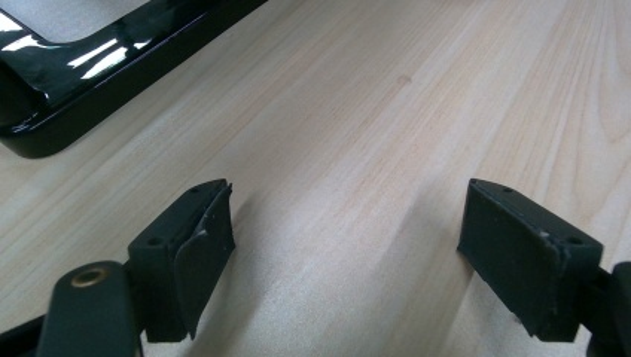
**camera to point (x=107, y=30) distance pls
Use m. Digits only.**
0.133

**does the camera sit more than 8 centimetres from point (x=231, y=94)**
yes

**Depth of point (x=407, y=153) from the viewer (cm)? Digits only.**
12.1

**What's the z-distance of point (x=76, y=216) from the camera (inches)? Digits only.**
4.3

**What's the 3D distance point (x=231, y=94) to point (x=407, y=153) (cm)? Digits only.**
7.6

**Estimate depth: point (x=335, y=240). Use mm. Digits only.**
105

